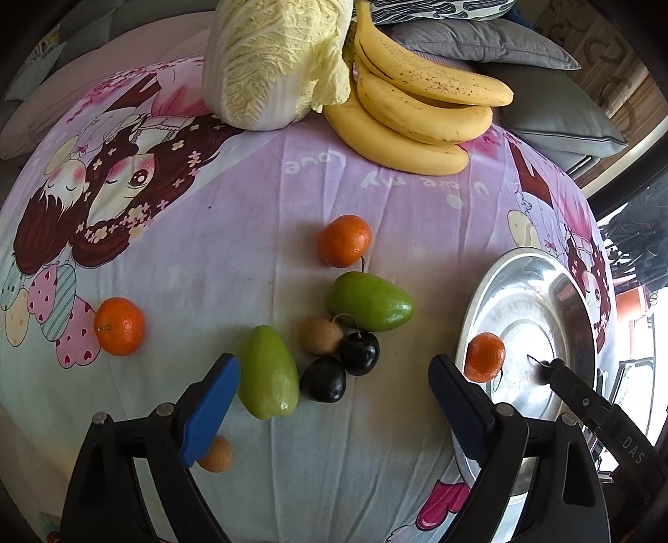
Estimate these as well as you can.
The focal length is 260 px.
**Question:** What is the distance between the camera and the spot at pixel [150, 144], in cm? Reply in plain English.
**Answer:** 18.0cm, roughly.

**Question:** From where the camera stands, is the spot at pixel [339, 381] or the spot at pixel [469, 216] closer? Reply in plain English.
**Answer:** It's the spot at pixel [339, 381].

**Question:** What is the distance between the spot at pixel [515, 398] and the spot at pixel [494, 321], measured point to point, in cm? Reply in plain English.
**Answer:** Somewhere around 7.8cm.

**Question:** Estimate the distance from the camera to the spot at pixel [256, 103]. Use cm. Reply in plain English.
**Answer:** The spot at pixel [256, 103] sits about 15.6cm away.

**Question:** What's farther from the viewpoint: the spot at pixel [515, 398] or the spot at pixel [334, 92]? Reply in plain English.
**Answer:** The spot at pixel [515, 398] is more distant.

